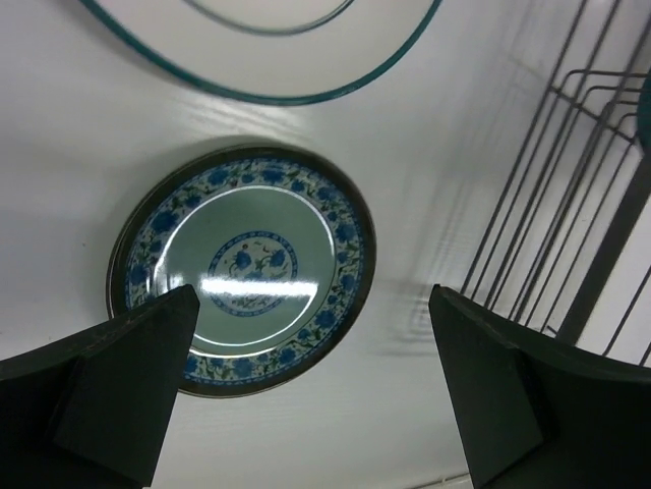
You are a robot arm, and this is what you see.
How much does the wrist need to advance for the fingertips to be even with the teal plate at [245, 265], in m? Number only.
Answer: 0.055
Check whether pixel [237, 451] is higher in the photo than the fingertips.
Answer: no
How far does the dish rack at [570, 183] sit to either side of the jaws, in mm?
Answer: right 218
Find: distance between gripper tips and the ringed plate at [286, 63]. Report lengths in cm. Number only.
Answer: 11.8
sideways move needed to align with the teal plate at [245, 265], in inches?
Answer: left 1.6
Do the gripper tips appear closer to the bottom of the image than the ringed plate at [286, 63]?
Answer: yes
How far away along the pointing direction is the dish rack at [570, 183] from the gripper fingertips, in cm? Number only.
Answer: 17.8
